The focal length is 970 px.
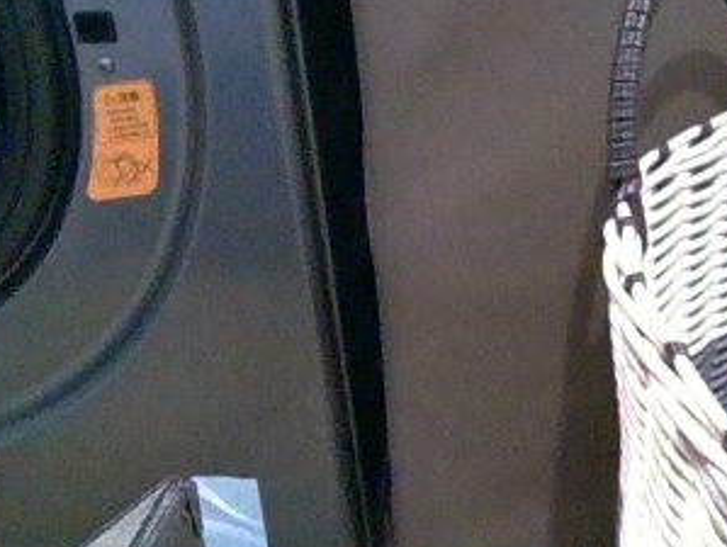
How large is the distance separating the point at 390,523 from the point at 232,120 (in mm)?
337

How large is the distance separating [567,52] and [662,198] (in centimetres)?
8.3

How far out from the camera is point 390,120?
19.78 inches

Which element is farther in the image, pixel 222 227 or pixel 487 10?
pixel 222 227

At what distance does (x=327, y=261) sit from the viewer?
0.54m

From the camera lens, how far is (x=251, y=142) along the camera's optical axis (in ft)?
1.65

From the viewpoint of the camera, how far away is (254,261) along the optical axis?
0.53 meters

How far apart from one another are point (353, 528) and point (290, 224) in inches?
8.64

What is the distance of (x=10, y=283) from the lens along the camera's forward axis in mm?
582

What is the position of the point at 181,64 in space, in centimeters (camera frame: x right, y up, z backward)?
(-8.8, 10.3, -49.3)

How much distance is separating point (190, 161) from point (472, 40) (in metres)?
0.16

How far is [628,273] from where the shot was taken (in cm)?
33.8

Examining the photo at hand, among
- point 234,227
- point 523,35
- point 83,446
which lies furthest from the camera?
point 83,446

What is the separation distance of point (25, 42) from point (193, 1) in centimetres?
9.6

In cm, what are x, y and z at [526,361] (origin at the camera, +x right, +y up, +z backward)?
(9.6, -5.1, -56.1)

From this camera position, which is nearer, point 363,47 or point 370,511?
point 363,47

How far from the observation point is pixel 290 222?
0.52 metres

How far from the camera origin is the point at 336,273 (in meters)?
0.55

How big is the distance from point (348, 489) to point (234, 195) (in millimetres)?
208

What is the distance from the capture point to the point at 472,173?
1.643 ft

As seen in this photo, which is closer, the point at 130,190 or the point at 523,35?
the point at 523,35

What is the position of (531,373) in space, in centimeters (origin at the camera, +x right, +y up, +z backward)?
(10.0, -5.9, -56.7)

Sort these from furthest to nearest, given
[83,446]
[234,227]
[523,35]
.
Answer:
1. [83,446]
2. [234,227]
3. [523,35]
